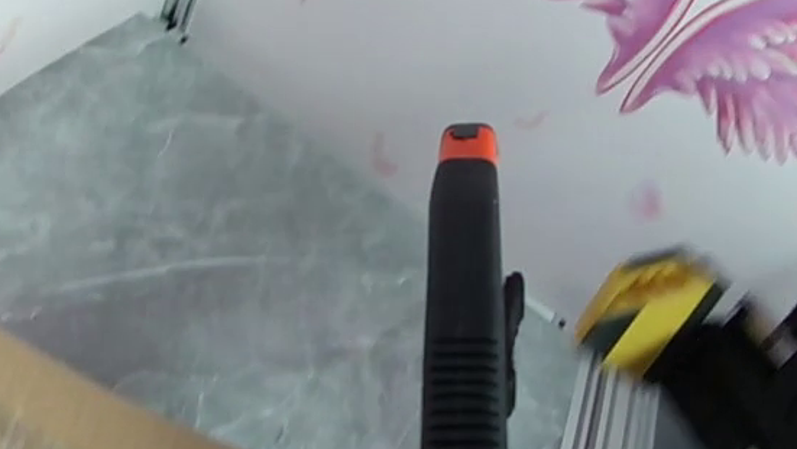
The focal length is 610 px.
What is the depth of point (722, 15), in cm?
56.2
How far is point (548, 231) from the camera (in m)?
0.754
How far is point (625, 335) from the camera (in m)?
0.232
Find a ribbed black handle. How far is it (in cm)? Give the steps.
Pixel: (467, 377)
Endpoints: (426, 332), (505, 333)
Apparent size = √((505 - 426)² + (333 - 332)²) = 79 px
Physical size ≈ 1.4 cm
Distance = focal length × physical size / apparent size = 610 × 1.4 / 79 = 10.8 cm
